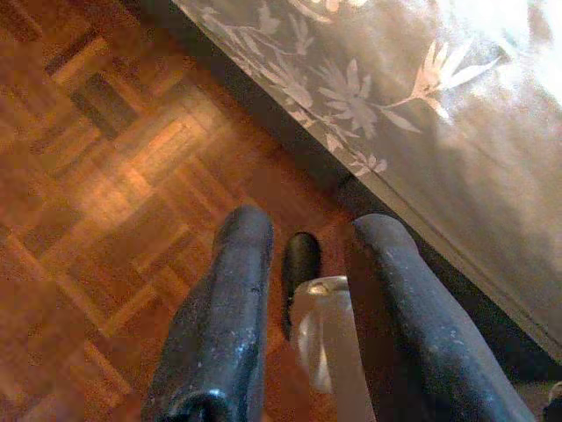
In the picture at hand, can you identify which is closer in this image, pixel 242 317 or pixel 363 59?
pixel 242 317

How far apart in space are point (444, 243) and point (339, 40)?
237mm

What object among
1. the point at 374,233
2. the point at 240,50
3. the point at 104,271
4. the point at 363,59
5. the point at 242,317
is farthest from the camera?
the point at 104,271

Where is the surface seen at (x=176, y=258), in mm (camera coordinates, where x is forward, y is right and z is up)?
(680, -196, -91)

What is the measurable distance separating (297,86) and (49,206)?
0.57m

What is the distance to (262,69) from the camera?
40.1 centimetres

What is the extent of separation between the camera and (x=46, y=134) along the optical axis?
69.2 centimetres

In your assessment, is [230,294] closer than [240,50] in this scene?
Yes

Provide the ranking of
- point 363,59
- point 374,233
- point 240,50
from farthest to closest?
point 240,50, point 363,59, point 374,233

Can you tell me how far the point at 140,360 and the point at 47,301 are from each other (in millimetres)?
208

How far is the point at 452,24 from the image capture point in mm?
253

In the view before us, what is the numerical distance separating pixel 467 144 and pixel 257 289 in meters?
0.26

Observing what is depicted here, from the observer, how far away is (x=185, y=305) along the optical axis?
6.6 cm

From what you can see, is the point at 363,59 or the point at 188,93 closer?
the point at 363,59

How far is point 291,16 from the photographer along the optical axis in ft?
0.97

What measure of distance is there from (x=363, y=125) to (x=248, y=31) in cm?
15.2

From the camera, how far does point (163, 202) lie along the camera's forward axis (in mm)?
681

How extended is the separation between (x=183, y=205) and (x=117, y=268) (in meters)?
0.17

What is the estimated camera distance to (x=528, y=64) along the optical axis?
25.0 centimetres

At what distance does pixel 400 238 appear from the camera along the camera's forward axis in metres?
0.08

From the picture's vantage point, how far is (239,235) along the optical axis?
3.24 inches

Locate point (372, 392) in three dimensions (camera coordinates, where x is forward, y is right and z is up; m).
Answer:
(0.077, 0.020, -0.040)

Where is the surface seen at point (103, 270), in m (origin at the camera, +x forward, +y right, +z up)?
(0.677, -0.336, -0.112)
